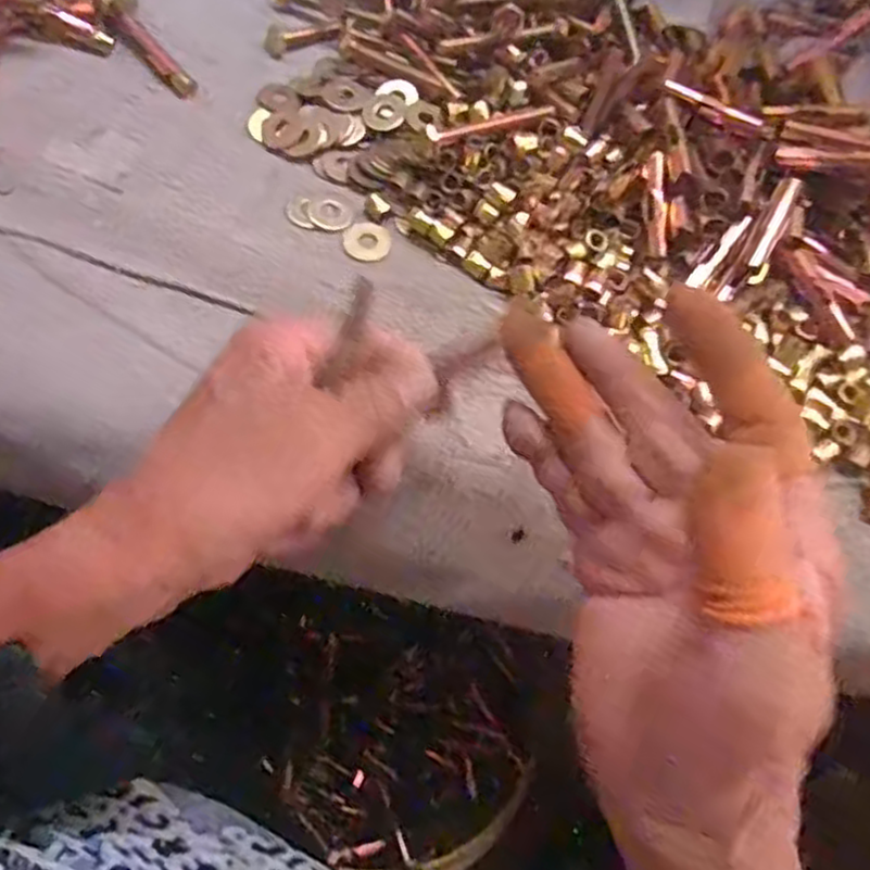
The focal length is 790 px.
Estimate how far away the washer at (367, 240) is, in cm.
34.6
